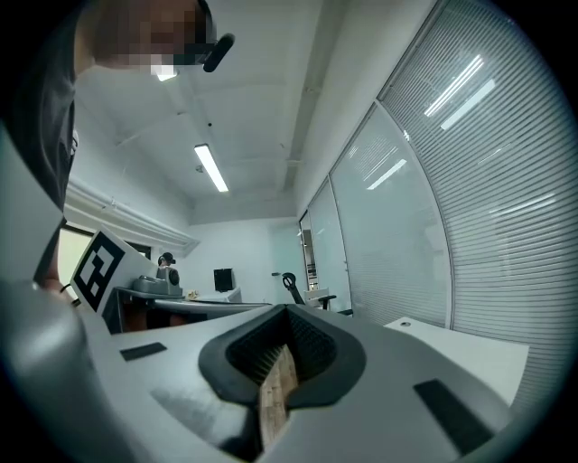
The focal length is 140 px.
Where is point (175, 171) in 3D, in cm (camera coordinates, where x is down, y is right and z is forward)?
(-131.5, -237.5, 221.7)

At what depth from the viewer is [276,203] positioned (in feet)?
12.178

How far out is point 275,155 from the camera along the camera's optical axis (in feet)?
8.657

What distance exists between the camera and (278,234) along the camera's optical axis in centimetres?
349.3

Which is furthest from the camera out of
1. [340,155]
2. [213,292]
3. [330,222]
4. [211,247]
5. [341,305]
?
[211,247]

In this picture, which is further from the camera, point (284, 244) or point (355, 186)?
point (284, 244)

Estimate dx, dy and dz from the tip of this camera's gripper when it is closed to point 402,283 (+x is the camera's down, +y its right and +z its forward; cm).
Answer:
(29.6, 80.8, 66.4)

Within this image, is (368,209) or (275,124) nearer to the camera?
(368,209)

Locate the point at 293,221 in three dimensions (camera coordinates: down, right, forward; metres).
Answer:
(-0.352, 0.131, 3.653)

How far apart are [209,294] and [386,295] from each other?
9.574 feet

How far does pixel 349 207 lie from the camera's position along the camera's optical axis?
1408mm

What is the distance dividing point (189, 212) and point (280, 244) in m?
2.672

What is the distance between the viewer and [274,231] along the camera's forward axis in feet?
11.452

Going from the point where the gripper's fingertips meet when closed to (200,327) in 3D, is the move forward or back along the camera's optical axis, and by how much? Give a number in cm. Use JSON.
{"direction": "back", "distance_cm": 4.2}

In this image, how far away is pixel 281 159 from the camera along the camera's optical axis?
235.4 cm

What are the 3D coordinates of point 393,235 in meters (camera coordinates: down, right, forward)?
(0.010, 0.764, 0.858)

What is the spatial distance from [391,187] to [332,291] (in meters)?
1.579

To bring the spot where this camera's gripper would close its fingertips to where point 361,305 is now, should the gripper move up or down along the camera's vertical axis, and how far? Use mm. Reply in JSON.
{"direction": "down", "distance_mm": 684}

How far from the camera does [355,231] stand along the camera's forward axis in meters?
1.327

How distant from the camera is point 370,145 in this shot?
94.2cm

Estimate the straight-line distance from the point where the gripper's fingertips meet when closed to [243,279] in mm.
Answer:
3349

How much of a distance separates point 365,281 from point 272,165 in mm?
2897

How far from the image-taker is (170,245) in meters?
2.543

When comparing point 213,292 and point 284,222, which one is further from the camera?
point 284,222

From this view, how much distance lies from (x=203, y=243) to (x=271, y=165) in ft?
8.395

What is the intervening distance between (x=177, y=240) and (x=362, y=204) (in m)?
3.717

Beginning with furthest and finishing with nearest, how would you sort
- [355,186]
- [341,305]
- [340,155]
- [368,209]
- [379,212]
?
1. [341,305]
2. [340,155]
3. [355,186]
4. [368,209]
5. [379,212]
